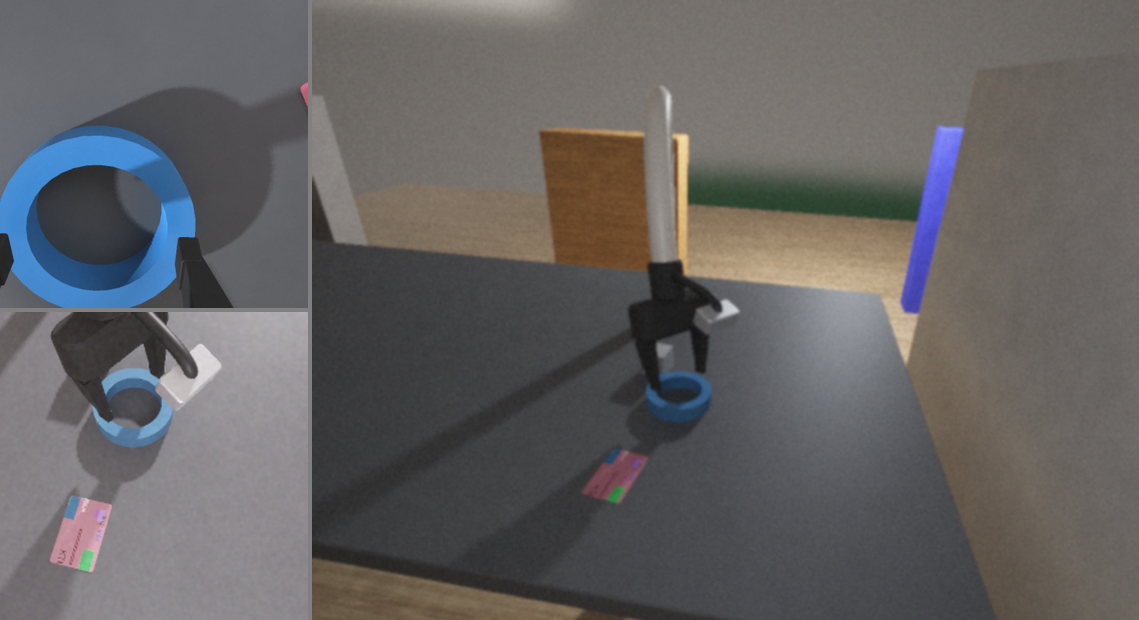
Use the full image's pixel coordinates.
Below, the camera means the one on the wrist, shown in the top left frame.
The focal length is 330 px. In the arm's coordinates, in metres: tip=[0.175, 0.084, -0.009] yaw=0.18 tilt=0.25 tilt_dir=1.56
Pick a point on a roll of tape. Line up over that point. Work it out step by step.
Roll of tape: pixel (70, 273)
Where the gripper would land: (97, 211)
Offset right in the picture ≈ -0.016 m
Offset up in the picture ≈ -0.034 m
Picture right, in the arm's axes = (cos(yaw), sin(yaw)) = (cos(0.18), sin(0.18)) = (0.984, 0.179)
Picture up, in the arm's axes = (-sin(yaw), cos(yaw)) = (-0.179, 0.984)
Move = offset right × picture right + offset up × picture up = -0.016 × (0.984, 0.179) + (-0.034) × (-0.179, 0.984) = (-0.010, -0.036) m
New position = tip + move = (0.175, 0.084) + (-0.010, -0.036) = (0.165, 0.048) m
Length of the move = √((-0.010)² + (-0.036)²) = 0.037 m
Lined up already (within 0.02 m)? 0.037 ≥ 0.02, so no
